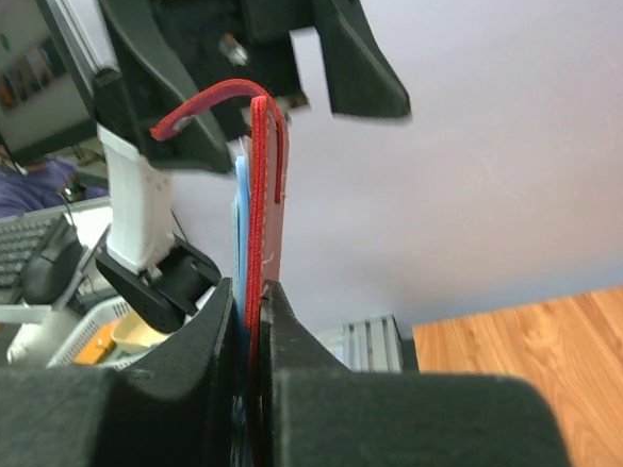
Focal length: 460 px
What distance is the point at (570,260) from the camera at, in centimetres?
74.3
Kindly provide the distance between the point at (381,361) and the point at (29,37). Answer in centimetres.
66.5
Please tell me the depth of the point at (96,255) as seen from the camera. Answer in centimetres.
53.6
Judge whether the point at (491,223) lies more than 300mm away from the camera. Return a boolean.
true
